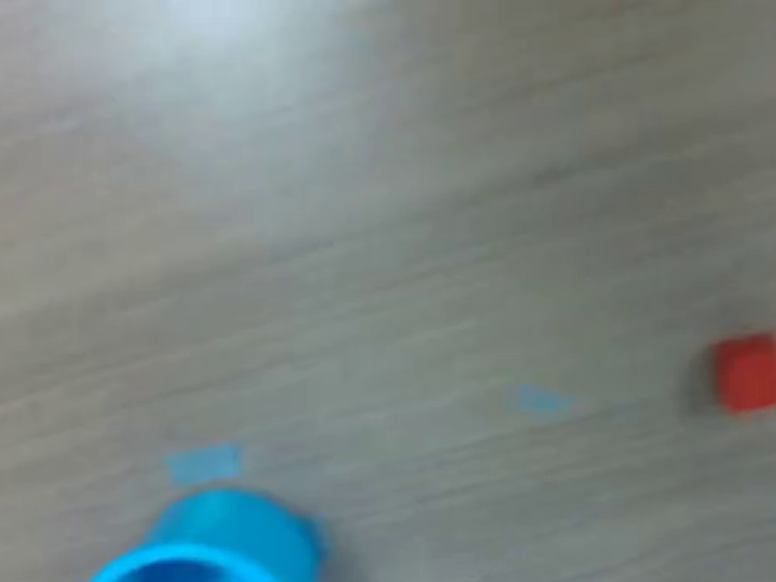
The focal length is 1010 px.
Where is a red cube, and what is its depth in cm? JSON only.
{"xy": [753, 365], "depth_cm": 43.0}
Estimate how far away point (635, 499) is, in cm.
48.0
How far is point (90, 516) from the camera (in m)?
0.49
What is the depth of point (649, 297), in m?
0.45
